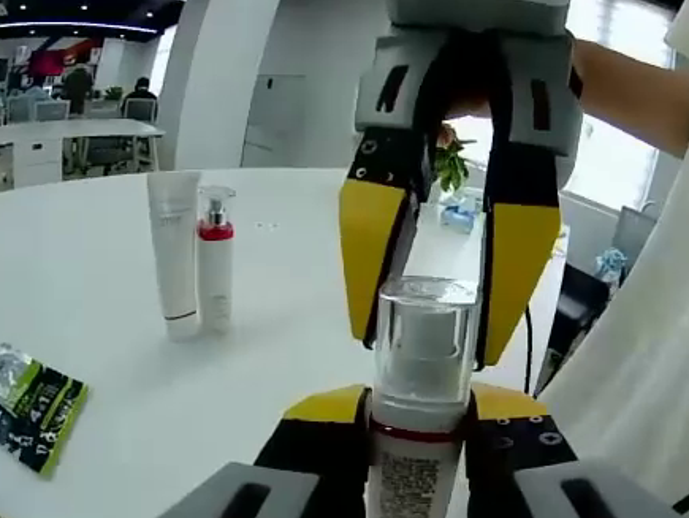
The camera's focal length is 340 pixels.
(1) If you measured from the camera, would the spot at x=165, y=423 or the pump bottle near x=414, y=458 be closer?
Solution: pump bottle near x=414, y=458
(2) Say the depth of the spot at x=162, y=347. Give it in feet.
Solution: 1.1
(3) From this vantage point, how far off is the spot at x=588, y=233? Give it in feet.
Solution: 6.1
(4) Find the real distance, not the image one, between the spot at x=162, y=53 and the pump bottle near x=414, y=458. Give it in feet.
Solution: 20.1
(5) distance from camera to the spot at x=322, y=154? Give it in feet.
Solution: 10.2
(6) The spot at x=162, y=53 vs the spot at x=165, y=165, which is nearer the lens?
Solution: spot at x=165, y=165
